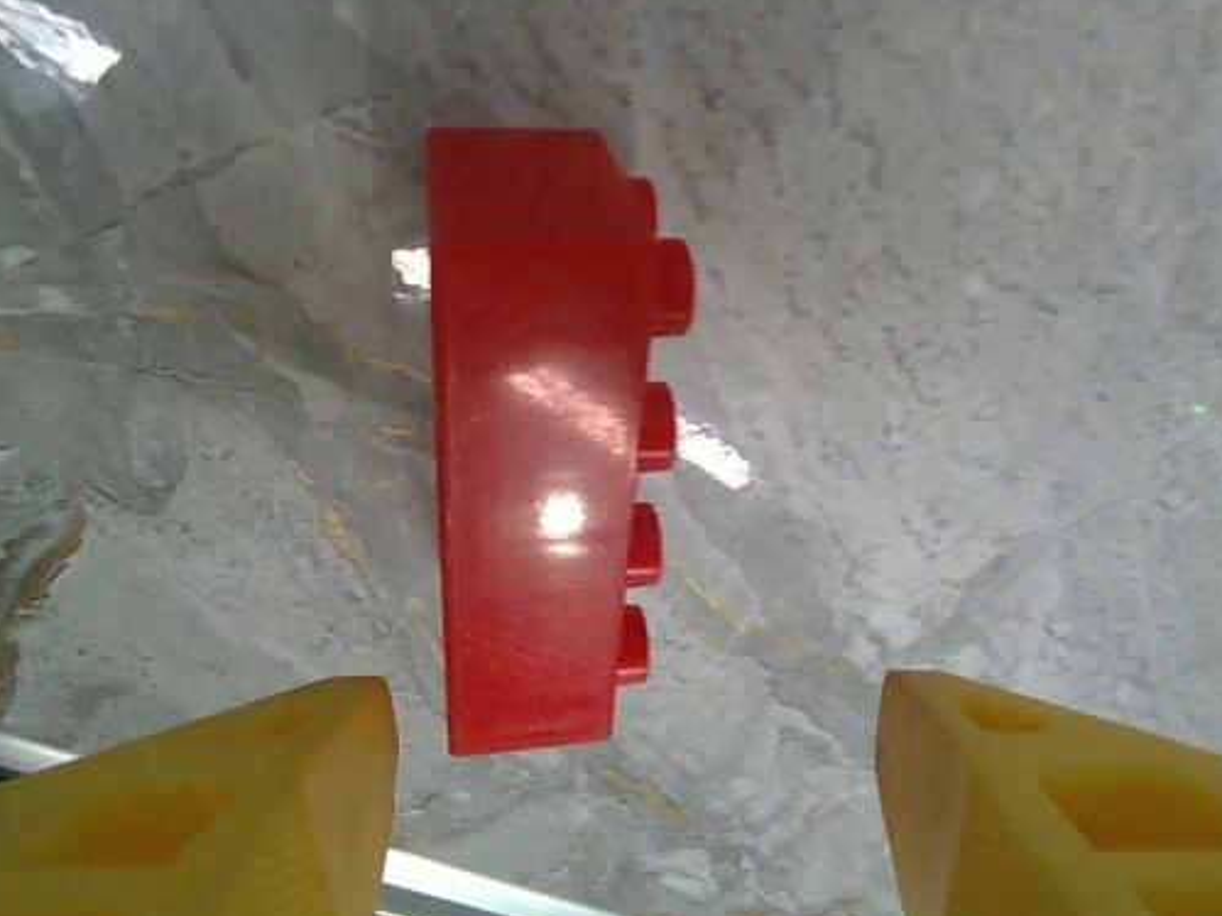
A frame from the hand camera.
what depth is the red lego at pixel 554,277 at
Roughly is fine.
The camera is separated from the red lego at pixel 554,277 by 8 centimetres.
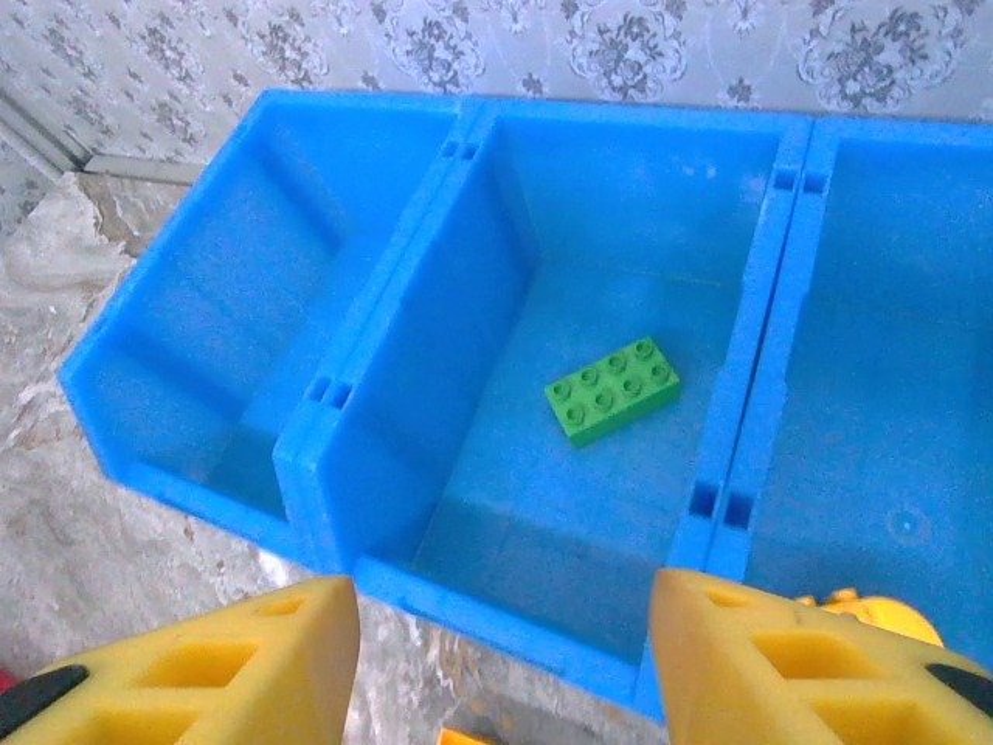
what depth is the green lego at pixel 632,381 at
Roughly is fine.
The camera is separated from the green lego at pixel 632,381 by 31 centimetres.
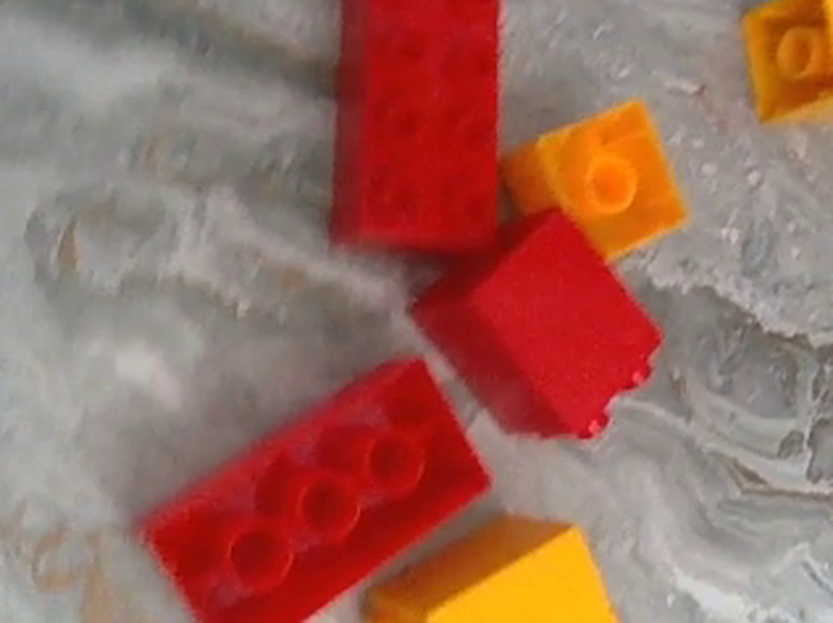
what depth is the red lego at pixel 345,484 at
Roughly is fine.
The camera is separated from the red lego at pixel 345,484 by 20 centimetres.
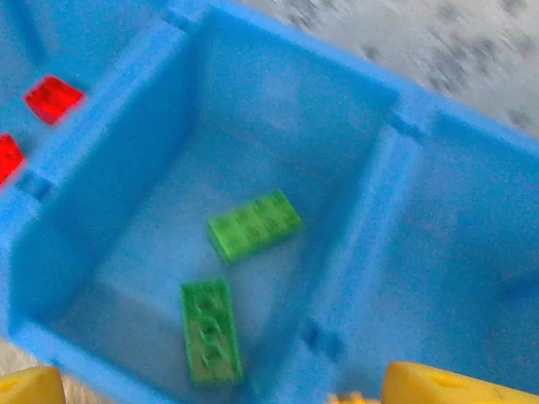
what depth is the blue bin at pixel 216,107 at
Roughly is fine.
The camera is separated from the blue bin at pixel 216,107 by 32 centimetres.
